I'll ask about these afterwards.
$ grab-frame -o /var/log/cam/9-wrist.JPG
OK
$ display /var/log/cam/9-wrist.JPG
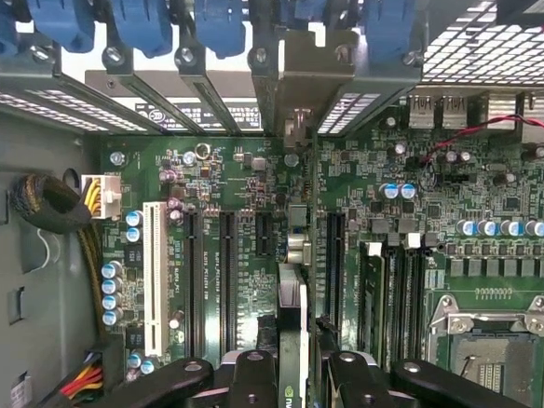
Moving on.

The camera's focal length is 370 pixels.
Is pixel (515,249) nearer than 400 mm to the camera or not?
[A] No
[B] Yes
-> B
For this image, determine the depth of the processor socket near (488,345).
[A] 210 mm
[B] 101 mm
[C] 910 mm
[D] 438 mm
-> A
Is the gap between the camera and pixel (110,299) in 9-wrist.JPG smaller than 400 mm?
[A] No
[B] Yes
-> B
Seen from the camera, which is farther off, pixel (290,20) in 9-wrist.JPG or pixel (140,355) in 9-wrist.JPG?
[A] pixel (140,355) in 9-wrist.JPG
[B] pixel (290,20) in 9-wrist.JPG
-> A
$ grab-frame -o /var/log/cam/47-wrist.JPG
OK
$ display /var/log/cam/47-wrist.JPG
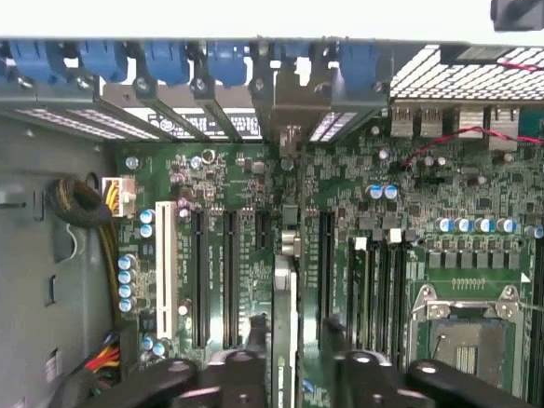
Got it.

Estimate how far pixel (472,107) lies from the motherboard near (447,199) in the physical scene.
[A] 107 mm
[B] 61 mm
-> B
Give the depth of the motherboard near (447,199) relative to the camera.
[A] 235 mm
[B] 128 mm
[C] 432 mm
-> A
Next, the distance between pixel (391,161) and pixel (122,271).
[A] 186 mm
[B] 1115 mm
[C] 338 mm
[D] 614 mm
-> A
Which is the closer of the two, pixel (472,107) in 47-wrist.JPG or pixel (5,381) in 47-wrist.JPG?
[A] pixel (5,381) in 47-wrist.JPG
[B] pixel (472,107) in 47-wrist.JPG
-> A
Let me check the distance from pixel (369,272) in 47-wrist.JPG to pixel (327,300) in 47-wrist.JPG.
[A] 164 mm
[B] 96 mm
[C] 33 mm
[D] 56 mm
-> C
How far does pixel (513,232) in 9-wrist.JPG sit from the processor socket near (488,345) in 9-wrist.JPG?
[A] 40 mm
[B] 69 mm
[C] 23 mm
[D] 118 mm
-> B
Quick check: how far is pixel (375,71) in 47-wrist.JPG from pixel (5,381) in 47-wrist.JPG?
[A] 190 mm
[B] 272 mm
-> A
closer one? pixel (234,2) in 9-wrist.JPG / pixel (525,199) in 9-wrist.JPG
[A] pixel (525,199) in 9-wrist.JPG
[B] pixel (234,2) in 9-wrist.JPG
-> B
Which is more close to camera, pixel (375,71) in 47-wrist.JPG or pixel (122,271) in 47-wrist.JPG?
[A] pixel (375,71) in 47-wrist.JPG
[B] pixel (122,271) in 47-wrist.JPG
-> A
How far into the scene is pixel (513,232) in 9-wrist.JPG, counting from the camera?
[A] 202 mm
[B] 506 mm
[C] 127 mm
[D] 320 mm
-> A
